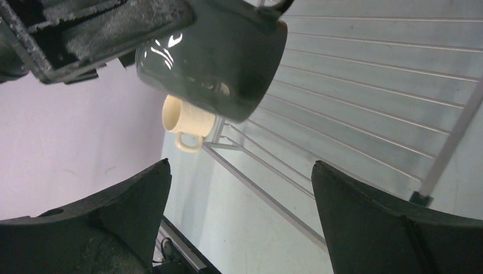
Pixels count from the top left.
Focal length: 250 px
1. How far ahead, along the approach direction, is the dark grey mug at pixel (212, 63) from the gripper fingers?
5.4 cm
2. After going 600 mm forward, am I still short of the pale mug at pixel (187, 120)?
no
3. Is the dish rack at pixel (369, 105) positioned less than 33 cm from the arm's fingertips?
yes
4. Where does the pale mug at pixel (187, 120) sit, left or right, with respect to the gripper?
left
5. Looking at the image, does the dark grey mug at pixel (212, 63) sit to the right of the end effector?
no
